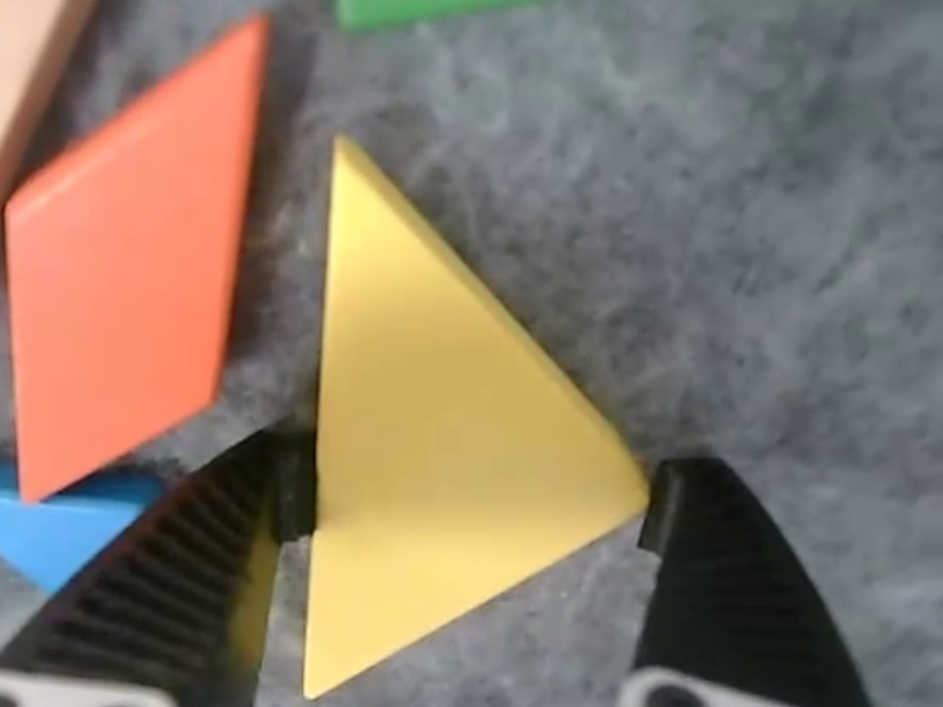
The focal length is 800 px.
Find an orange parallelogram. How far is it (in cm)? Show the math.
Location: (134, 268)
Edges: (3, 239), (237, 271)
Size in pixels = sqrt((237 - 3)**2 + (271 - 239)**2) = 236 px
True size ~ 2.7 cm
Depth = focal length * true size / size in pixels = 800 * 2.7 / 236 = 9.2 cm
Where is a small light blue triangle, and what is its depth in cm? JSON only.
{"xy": [36, 515], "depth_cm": 12.0}
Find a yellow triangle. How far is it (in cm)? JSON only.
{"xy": [432, 422], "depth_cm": 10.9}
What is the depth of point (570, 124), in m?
0.095
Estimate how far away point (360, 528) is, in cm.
11.9
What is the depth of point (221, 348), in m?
0.103
